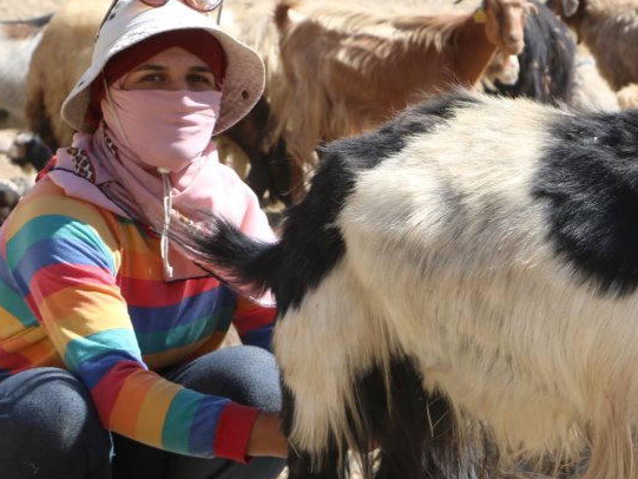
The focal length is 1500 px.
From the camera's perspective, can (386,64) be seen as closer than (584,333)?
No

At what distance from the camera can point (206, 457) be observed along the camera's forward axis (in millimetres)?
3256

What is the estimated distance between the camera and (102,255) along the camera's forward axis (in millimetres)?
3250

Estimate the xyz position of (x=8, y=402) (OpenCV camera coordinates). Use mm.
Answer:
(-645, 341, 3220)

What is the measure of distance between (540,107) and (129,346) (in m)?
1.00

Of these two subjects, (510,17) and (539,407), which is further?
(510,17)

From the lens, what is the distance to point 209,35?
342 cm

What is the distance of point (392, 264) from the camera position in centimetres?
280

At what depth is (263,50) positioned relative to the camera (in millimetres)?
9701

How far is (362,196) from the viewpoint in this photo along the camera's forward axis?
2861 mm

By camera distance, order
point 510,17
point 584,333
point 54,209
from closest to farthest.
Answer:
point 584,333 → point 54,209 → point 510,17

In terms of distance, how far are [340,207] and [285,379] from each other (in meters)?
0.37

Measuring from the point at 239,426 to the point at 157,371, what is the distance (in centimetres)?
49

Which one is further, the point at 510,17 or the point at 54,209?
the point at 510,17

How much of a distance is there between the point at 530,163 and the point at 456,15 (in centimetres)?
638

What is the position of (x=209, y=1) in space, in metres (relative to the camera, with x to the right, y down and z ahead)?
(-0.25, -0.54, 3.42)

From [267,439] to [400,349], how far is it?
0.40 meters

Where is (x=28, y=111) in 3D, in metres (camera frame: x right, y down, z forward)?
(-2.04, -0.90, 10.83)

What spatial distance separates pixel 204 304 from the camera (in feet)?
11.7

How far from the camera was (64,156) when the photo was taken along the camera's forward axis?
339 centimetres

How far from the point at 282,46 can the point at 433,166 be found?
6.75 meters

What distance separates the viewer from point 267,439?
3145 mm

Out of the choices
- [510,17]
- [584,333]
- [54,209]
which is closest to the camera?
[584,333]
